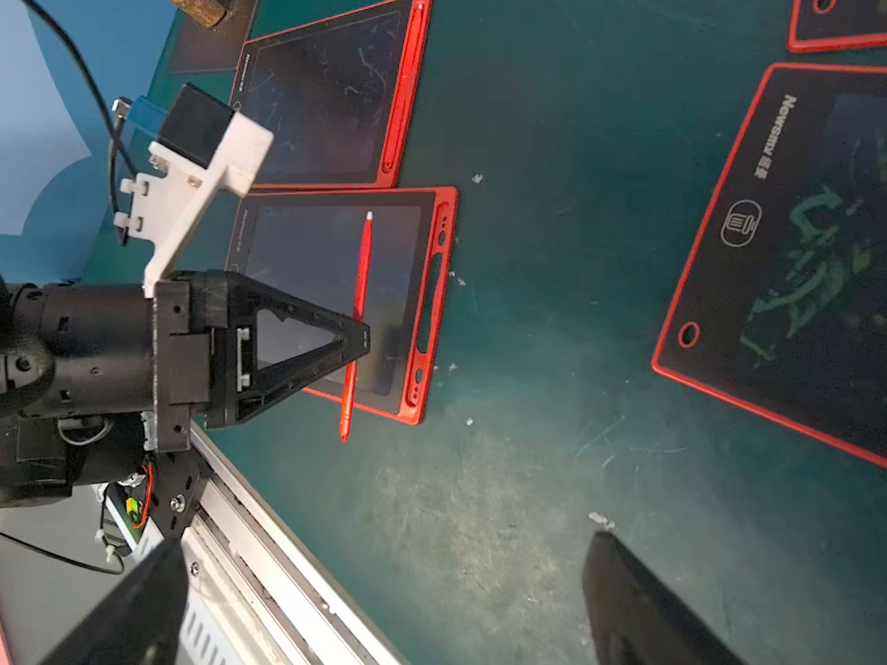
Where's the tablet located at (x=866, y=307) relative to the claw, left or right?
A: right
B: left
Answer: A
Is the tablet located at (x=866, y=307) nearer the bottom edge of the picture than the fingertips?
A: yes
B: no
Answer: B
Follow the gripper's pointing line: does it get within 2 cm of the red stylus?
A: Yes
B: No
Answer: B
